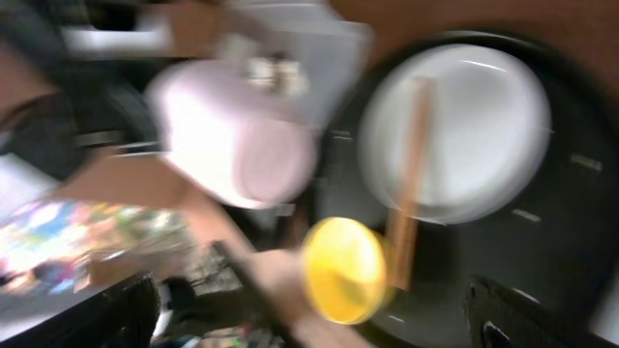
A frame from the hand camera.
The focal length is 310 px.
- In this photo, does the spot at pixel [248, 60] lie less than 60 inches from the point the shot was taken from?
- yes
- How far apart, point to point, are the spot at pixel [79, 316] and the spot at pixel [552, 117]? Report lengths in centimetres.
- approx 34.7 centimetres
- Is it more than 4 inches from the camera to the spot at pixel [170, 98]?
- yes
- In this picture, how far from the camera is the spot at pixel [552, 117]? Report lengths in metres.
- About 0.275 metres.
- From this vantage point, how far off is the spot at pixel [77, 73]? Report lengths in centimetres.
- About 21.2 centimetres.
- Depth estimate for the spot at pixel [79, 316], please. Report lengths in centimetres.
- The depth is 6.5 centimetres.
